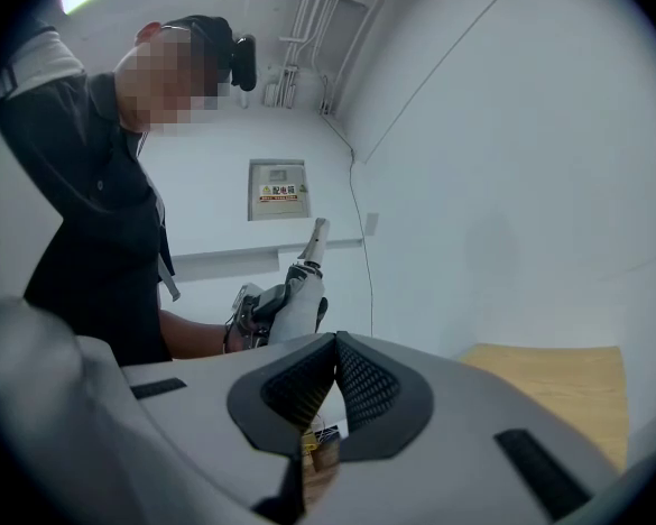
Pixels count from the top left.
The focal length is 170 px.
Pixel 332,141 is how far from pixel 224,204? Use a full sentence. The actual distance between pixel 224,204 and pixel 332,141 is close to 3.8 ft.
For this image, determine the depth of pixel 473,304. Use a full sentence. In this image, the depth of pixel 473,304 is roughly 2.0 ft.
Tell me the distance from the camera to pixel 299,145. Tell me briefly. Along the camera's viewing axis, pixel 299,145 is 4.4 ft out.
Can you tell how far pixel 332,141 is from the camera? Tell me briefly. Pixel 332,141 is at a depth of 4.7 ft.
